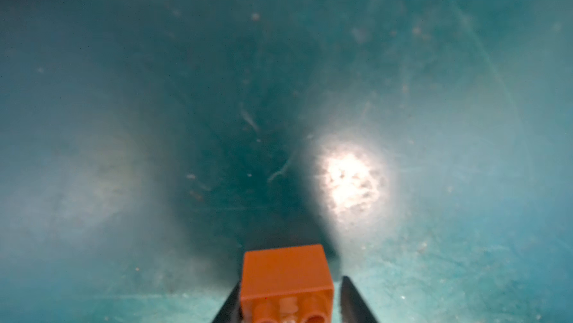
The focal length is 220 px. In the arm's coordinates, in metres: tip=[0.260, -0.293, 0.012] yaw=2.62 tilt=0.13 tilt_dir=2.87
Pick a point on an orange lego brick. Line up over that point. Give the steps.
Orange lego brick: at (288, 288)
Spot straight below the gripper: (295, 271)
Offset right in the image ≈ -0.005 m
Offset up in the image ≈ 0.016 m, ignoring height (the point only appears below the landing spot because of the viewpoint)
Image right, in the arm's axes = (cos(yaw), sin(yaw)) = (cos(2.62), sin(2.62)) = (-0.867, 0.498)
Image up, in the arm's axes = (-sin(yaw), cos(yaw)) = (-0.498, -0.867)
Move = offset right × image right + offset up × image up = -0.005 × (-0.867, 0.498) + 0.016 × (-0.498, -0.867) = (-0.004, -0.016) m
Goal = tip + move = (0.260, -0.293) + (-0.004, -0.016) = (0.256, -0.309) m
Length of the move = √((-0.004)² + (-0.016)²) = 0.016 m
Already lined up (within 0.02 m)? 0.016 < 0.02, so yes
